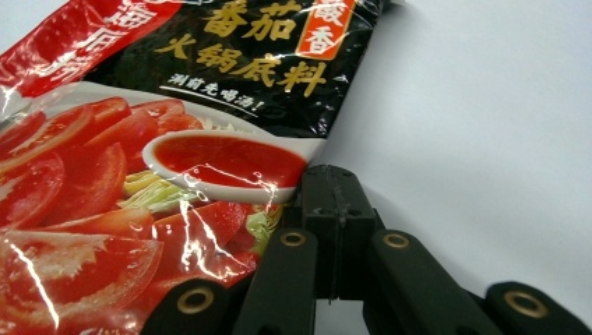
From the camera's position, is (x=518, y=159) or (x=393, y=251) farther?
(x=518, y=159)

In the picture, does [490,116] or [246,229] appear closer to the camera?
[246,229]

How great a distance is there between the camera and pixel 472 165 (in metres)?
0.115

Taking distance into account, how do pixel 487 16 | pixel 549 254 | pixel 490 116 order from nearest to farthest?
pixel 549 254 < pixel 490 116 < pixel 487 16

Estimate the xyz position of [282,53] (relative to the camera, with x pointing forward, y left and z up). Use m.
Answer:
(0.106, 0.004, 0.040)

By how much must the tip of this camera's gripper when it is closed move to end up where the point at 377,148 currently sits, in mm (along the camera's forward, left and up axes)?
(10, -24, 16)

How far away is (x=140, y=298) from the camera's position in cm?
6.6

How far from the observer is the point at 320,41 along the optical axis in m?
0.114

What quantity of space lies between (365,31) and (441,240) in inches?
3.23

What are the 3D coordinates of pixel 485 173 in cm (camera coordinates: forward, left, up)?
(11.3, -7.1, -0.2)

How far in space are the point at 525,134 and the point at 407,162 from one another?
0.048m

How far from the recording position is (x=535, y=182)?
4.30 inches

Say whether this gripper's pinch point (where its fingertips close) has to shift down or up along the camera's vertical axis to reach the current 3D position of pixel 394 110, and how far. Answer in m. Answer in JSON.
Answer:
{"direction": "up", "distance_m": 0.033}

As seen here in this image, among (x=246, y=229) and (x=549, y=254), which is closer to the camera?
(x=246, y=229)

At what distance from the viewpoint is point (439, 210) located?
109 millimetres

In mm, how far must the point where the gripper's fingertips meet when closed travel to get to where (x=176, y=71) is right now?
70

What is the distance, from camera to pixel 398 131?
0.411 ft

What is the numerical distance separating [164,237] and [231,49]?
0.070 metres

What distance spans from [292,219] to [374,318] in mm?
30

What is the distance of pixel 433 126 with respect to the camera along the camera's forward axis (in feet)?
0.409

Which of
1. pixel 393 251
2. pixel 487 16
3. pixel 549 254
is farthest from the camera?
pixel 487 16

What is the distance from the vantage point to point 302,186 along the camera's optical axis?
0.084 metres

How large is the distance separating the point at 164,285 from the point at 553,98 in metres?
0.158

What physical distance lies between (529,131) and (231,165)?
0.381 feet

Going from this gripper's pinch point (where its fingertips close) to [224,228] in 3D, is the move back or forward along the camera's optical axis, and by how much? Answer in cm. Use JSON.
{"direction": "back", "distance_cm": 3.8}

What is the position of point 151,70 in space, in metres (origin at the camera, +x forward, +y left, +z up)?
(0.115, 0.055, 0.037)

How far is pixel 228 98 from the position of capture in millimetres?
99
